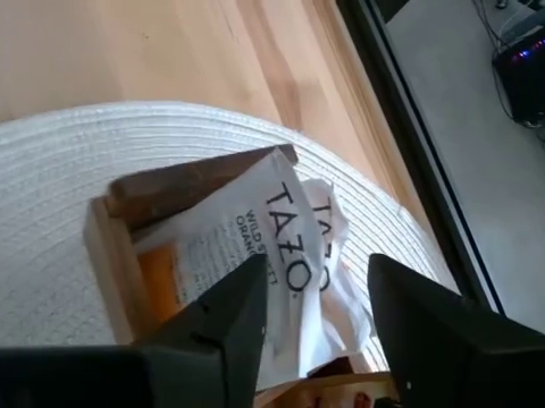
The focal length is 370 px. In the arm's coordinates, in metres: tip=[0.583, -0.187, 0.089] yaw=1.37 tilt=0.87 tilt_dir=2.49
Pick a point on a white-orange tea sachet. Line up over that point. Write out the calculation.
White-orange tea sachet: pixel (243, 245)
Going straight down, the gripper lands at: (326, 268)
Error right in the image ~ -0.022 m
Error up in the image ~ 0.008 m
Image right, in the arm's axes = (cos(yaw), sin(yaw)) = (cos(1.37), sin(1.37)) = (0.199, 0.980)
Image up, in the arm's axes = (-sin(yaw), cos(yaw)) = (-0.980, 0.199)
Move = error right * image right + error up * image up = -0.022 * (0.199, 0.980) + 0.008 * (-0.980, 0.199) = (-0.012, -0.020) m
Target = tip + move = (0.583, -0.187) + (-0.012, -0.020) = (0.571, -0.207) m
Distance to move = sqrt((-0.012)**2 + (-0.020)**2) = 0.023 m
Lined up before moving (within 0.02 m)? 0.023 >= 0.02, so no
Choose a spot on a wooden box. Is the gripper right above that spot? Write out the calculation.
Wooden box: pixel (119, 255)
Going straight down, the gripper lands at: (326, 268)
Error right in the image ~ -0.055 m
Error up in the image ~ 0.004 m
Image right, in the arm's axes = (cos(yaw), sin(yaw)) = (cos(1.37), sin(1.37)) = (0.199, 0.980)
Image up, in the arm's axes = (-sin(yaw), cos(yaw)) = (-0.980, 0.199)
Move = error right * image right + error up * image up = -0.055 * (0.199, 0.980) + 0.004 * (-0.980, 0.199) = (-0.015, -0.053) m
Target = tip + move = (0.583, -0.187) + (-0.015, -0.053) = (0.568, -0.240) m
Distance to move = sqrt((-0.015)**2 + (-0.053)**2) = 0.055 m
Lined up (within 0.02 m)? 0.055 >= 0.02, so no
